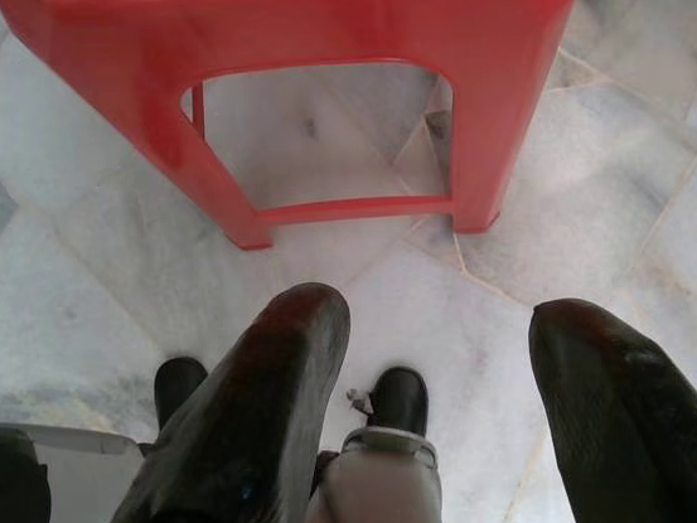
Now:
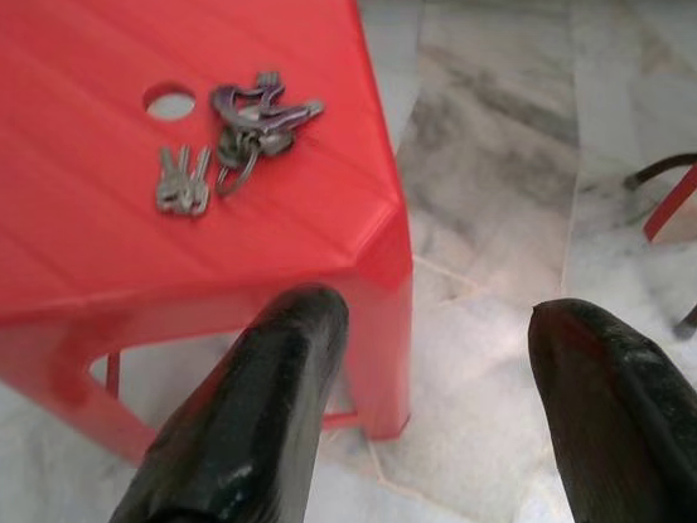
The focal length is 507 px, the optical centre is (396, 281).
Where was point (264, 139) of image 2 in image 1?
out of view
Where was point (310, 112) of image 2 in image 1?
out of view
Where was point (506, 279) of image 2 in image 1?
[634, 66]
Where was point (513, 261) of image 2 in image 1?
[647, 44]
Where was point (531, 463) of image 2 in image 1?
[621, 274]
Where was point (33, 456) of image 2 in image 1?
[132, 213]
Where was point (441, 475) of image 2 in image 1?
[525, 275]
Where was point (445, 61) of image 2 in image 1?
out of view
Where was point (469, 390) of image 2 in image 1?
[568, 191]
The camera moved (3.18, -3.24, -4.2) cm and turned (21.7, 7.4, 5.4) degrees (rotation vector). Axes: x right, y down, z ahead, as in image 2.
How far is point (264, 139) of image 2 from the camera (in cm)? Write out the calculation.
In image 1: out of view, so can't triangulate
Estimated depth ≈ 27.6 cm
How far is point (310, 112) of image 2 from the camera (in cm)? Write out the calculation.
In image 1: out of view, so can't triangulate
Estimated depth ≈ 29.8 cm
